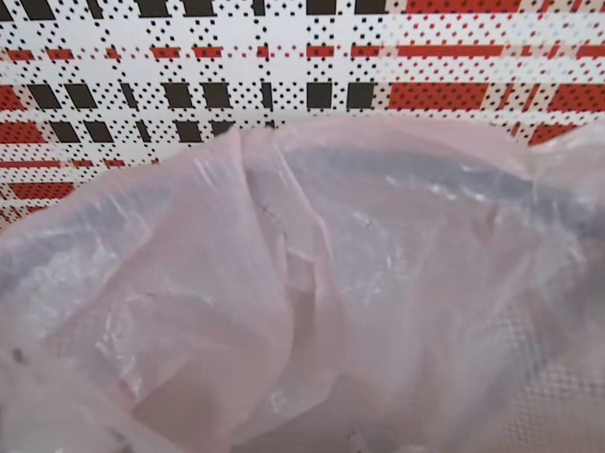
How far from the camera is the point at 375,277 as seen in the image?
149 mm

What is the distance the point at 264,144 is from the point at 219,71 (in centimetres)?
21.2

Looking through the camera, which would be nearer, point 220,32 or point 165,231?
point 165,231

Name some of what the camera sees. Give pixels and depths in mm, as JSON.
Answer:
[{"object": "liner", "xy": [257, 278], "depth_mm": 139}]

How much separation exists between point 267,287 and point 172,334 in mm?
36

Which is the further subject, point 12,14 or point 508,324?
point 12,14

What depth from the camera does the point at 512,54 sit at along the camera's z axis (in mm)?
292

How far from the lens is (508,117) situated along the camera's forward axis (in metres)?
0.328

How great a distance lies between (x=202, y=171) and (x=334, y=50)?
21.2 centimetres

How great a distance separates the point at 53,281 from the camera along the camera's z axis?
0.104 m

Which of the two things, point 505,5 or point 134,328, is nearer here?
point 134,328

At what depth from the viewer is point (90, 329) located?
11.5cm

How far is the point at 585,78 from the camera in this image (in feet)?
0.991

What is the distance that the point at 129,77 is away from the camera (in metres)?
0.311

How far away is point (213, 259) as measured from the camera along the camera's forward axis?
0.129 metres

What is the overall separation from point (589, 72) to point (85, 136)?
38.3cm

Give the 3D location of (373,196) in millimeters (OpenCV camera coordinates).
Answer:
(21, -8, 127)

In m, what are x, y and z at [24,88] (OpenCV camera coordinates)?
(-0.218, -0.100, 0.320)
